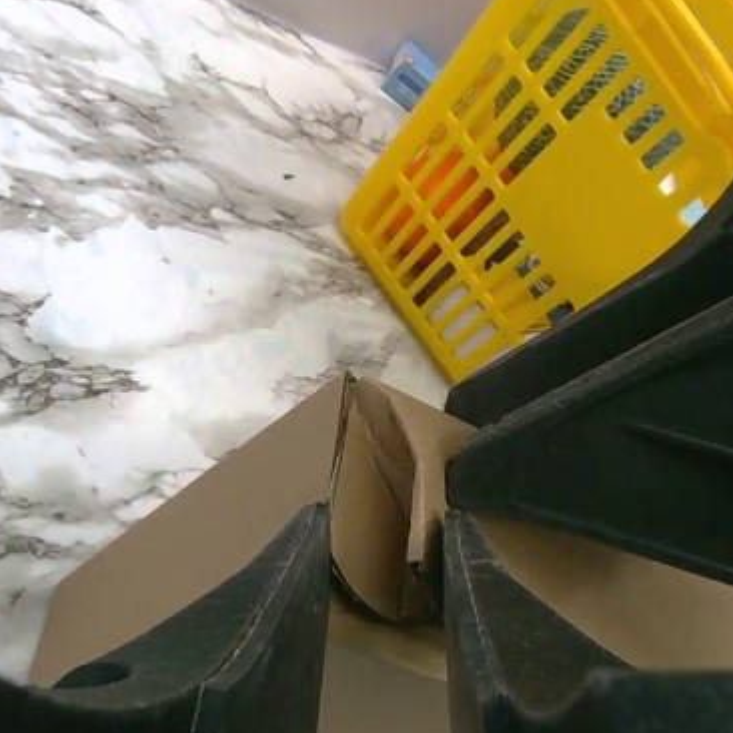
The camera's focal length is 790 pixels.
[INFO] distance, fingertips to the yellow basket @ (x=605, y=99): 31.4cm
[INFO] gripper lateral delta to the box @ (x=365, y=449): Left 0.5cm
[INFO] tool tip to the box @ (x=365, y=449) along axis: 2.4cm
